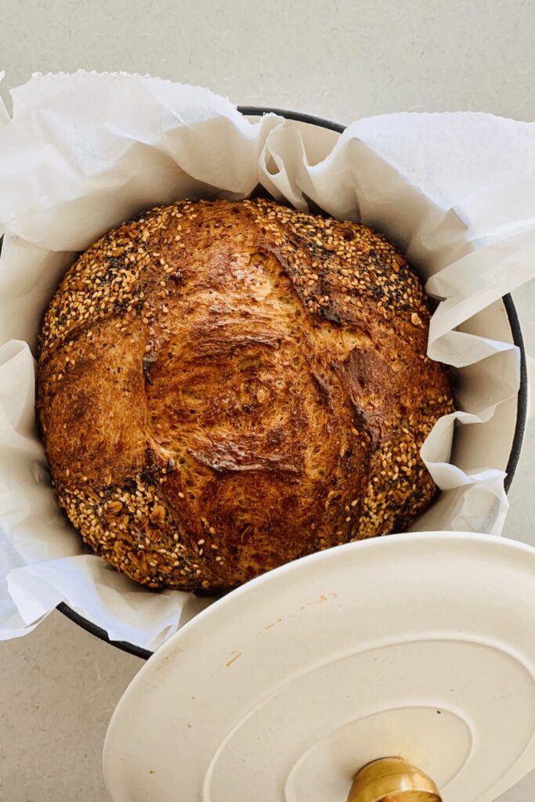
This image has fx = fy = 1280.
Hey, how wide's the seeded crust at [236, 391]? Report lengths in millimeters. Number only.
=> 205
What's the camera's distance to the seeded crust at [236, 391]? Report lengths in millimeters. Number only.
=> 659
